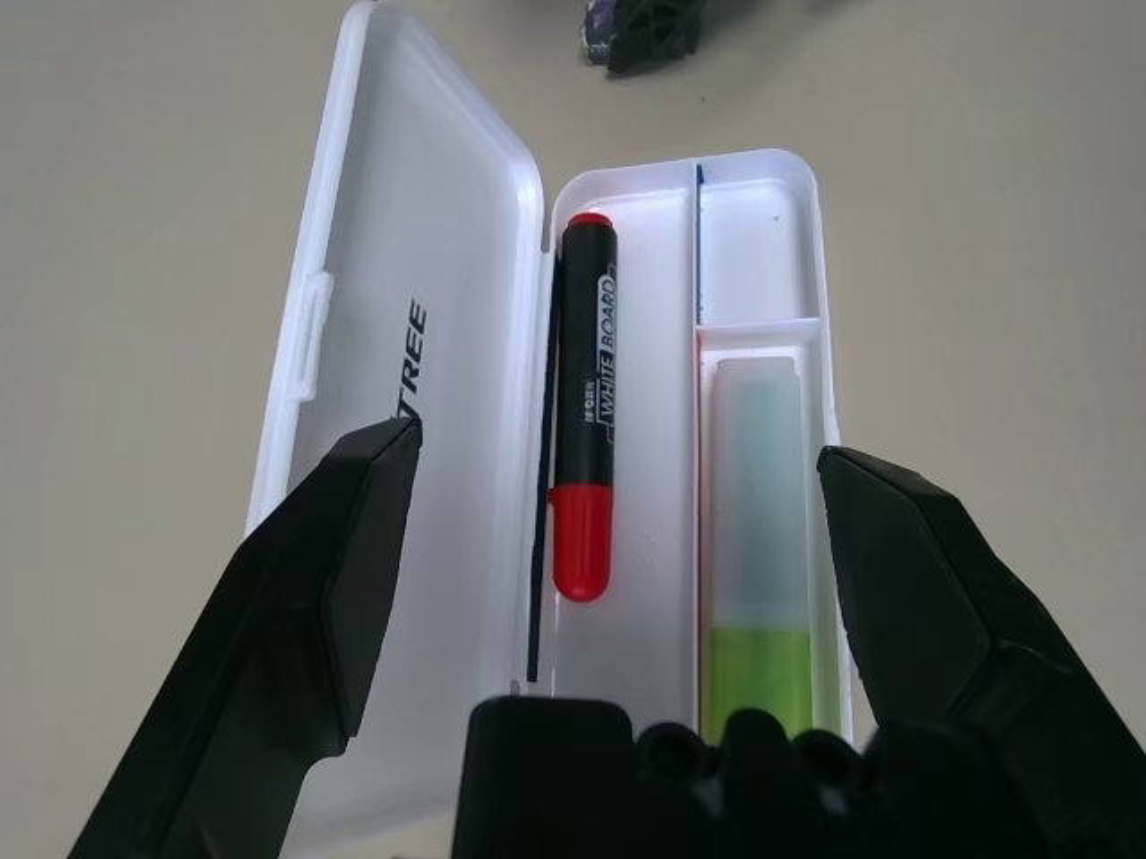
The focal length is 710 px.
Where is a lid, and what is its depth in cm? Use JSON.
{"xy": [416, 299], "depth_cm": 18.7}
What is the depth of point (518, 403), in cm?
21.8
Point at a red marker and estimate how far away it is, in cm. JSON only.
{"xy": [579, 496], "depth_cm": 20.6}
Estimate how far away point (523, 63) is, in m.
0.284
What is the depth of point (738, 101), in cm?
25.0
